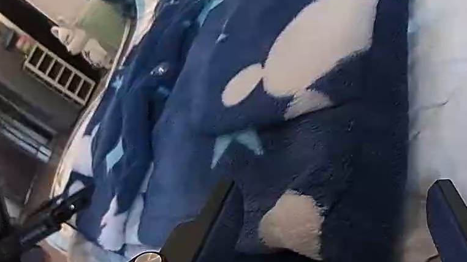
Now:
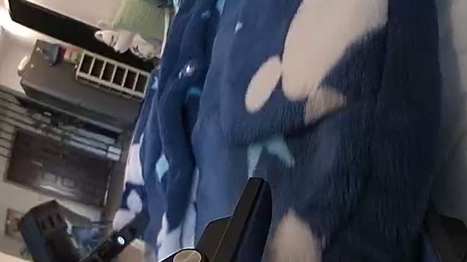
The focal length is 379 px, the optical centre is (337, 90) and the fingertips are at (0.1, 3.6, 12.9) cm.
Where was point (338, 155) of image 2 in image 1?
[320, 147]
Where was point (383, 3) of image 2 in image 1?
[368, 32]
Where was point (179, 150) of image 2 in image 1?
[139, 140]
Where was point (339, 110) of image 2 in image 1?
[322, 110]
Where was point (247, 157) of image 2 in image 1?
[214, 147]
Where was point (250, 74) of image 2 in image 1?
[229, 76]
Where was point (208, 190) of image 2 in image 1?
[163, 179]
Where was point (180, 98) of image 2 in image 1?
[149, 92]
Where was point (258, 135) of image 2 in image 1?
[231, 127]
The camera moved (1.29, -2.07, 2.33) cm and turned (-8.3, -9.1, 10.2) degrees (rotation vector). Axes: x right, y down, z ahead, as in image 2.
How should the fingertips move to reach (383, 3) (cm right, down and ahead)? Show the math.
Same point in image 1: (368, 32)
Lens distortion: small
Corrected for the turn = (368, 32) rotated by (8.3, 9.1, -10.2) degrees = (415, -38)
Shift in y = -38 − 3 = -41 px
Pixels from centre = -38 − 90 = -128 px
Depth = (focal length × move down − pixels from centre × move ahead) / shift = (379 × (-2.07) − (-128) × 2.33) / (-41) = (-784.53 − (-298.24)) / (-41) = -486.29 / (-41) = 11.9 cm
Right of the camera = (x − centre x) × depth / focal length = (383 − 337) × 11.9 / 379 = 1.4 cm
Down from the camera = (y − centre y) × depth / focal length = (3 − 90) × 11.9 / 379 = -2.7 cm
Offset = (right, down, depth) − fingertips = (1.4, -2.7, 11.9) − (0.1, 3.6, 12.9) = (1.3, -6.3, -1.0) cm
Is that point where the fingertips would close? no
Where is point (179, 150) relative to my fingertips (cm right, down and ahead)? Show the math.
Same point in image 1: (139, 140)
Lens distortion: too large to triangulate
Estimated depth ≈ 24.8 cm
Right of the camera ≈ -11.1 cm
Down from the camera ≈ 4.2 cm
Offset = (right, down, depth) − fingertips = (-11.1, 4.2, 24.8) − (0.1, 3.6, 12.9) = (-11.2, 0.6, 11.9) cm
Is that point where the fingertips would close? no
